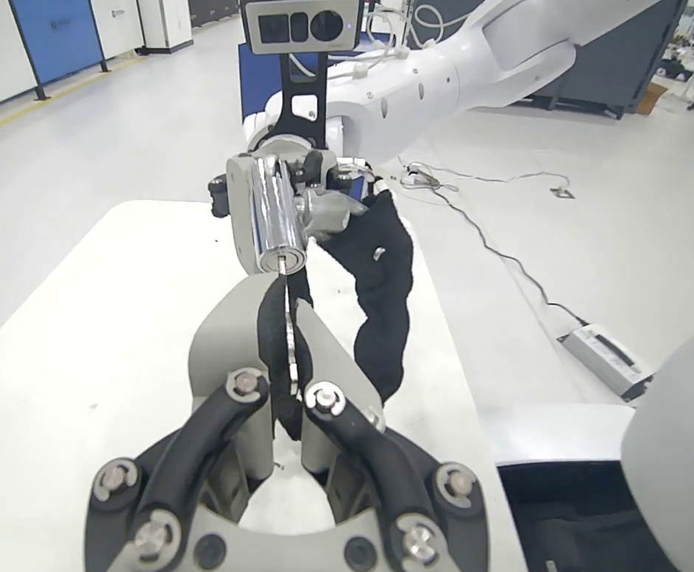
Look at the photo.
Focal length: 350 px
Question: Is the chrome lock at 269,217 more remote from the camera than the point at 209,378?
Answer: Yes.

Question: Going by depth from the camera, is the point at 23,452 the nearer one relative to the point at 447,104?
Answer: Yes.

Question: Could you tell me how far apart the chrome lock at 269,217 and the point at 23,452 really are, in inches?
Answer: I get 14.1 in.

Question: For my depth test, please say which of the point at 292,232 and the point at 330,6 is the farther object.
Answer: the point at 330,6

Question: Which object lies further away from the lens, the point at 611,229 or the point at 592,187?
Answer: Probably the point at 592,187.

